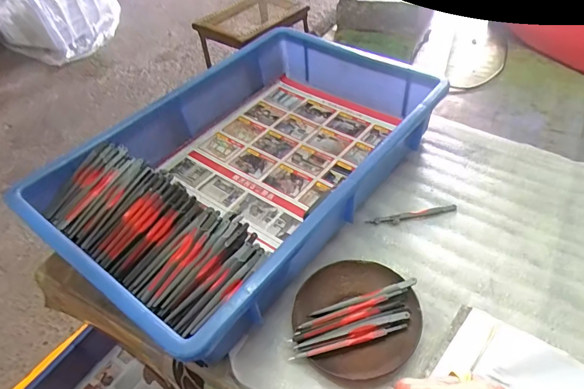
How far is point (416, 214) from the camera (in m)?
0.444
